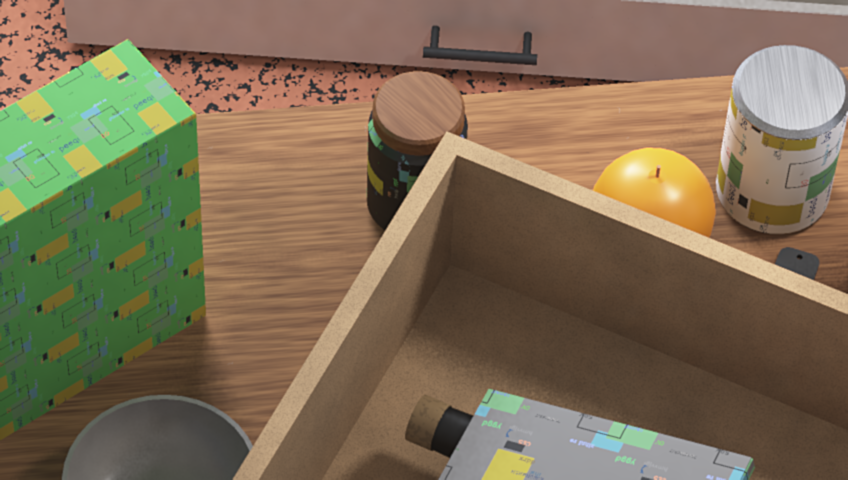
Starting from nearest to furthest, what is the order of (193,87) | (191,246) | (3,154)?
(3,154) < (191,246) < (193,87)

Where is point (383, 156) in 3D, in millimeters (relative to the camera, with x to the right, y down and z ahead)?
(-25, -52, 2031)

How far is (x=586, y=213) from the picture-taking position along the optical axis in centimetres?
197.1

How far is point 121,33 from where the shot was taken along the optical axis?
3.123m

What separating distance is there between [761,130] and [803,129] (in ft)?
0.085

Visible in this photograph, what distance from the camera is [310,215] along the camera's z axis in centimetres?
210.5

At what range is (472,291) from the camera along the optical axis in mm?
2071

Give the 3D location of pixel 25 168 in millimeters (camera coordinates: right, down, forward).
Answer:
(-227, -41, 1861)

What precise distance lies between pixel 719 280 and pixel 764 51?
17.4 centimetres

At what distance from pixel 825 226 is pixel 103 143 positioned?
505mm

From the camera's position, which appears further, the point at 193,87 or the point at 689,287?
the point at 193,87

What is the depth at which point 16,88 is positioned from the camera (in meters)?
3.128

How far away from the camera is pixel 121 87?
1896 mm

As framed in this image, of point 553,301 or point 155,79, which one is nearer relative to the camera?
point 155,79

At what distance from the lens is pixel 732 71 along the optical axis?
310.9cm

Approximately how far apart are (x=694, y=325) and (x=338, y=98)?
1.165 meters

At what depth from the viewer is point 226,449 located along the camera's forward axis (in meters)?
1.981
